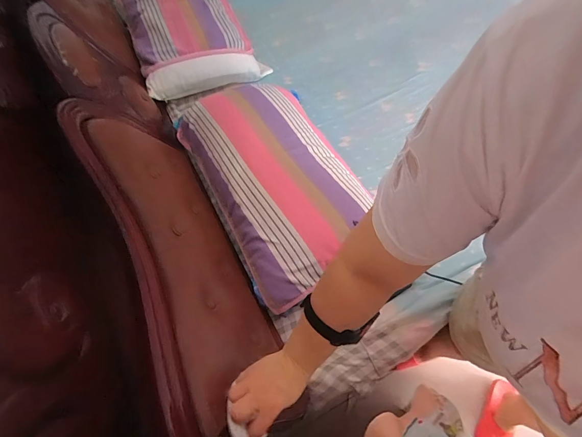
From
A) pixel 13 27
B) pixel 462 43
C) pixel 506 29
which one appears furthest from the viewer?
pixel 462 43

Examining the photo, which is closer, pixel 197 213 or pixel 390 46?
pixel 197 213

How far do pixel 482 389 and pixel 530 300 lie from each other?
3.842 ft

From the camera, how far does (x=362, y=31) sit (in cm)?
125.2

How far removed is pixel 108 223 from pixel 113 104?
1.331 feet

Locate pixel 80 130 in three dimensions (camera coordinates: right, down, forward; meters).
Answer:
(-0.396, -0.165, 0.600)

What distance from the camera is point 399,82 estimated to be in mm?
1083

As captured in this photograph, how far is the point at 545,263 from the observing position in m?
0.203

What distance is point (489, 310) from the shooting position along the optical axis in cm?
26.8

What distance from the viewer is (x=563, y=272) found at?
0.197 meters

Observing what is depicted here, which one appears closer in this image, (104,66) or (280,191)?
(280,191)

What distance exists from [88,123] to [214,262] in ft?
1.212

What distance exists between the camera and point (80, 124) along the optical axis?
1.997ft

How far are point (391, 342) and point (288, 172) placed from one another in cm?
46.1

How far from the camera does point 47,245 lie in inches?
17.91

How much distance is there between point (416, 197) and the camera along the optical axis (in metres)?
0.250

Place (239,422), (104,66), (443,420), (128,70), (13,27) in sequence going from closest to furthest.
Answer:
(239,422)
(443,420)
(13,27)
(104,66)
(128,70)

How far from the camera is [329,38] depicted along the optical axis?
1.223 metres

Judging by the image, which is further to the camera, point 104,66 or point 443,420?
point 104,66

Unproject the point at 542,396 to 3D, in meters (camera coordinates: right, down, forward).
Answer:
(0.190, 0.134, 0.241)

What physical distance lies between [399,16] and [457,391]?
1.463 metres

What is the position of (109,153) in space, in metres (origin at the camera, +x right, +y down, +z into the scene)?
(-0.359, -0.128, 0.631)

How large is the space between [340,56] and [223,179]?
743 millimetres
